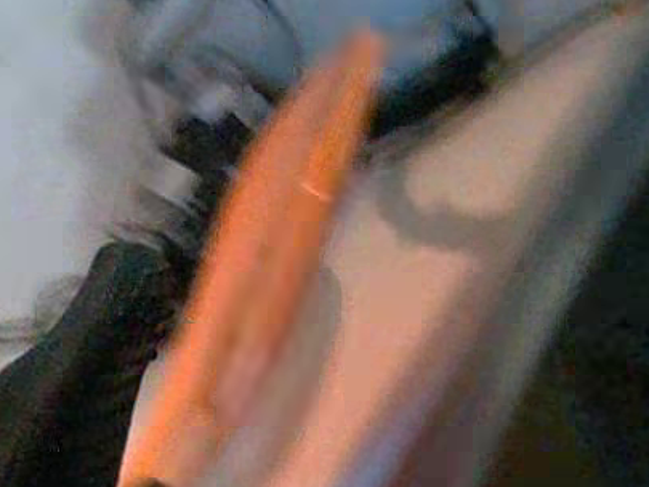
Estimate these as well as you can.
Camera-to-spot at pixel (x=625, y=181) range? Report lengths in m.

0.307 m

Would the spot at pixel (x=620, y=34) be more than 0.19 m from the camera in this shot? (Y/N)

Y

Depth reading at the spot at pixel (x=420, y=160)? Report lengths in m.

0.507 m

